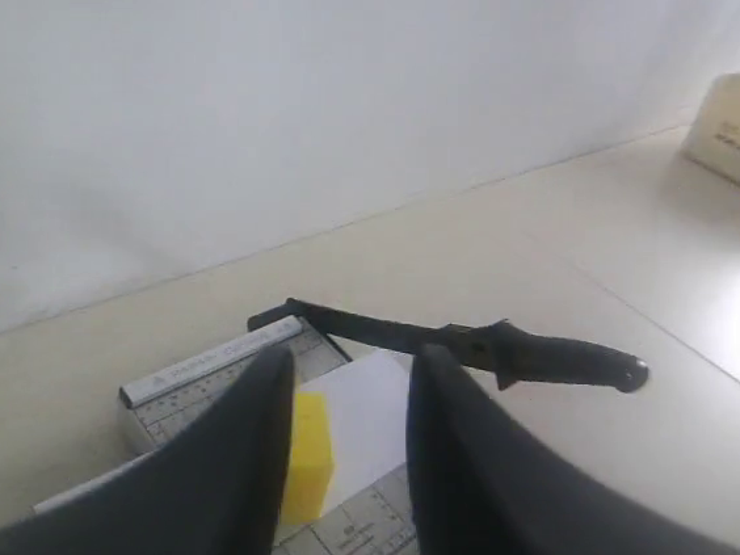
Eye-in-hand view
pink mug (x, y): no pink mug visible
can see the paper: yes
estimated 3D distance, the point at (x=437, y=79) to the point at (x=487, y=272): 233 millimeters
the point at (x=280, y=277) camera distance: 701 millimeters
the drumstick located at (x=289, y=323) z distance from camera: not found
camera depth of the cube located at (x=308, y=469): 418 millimeters
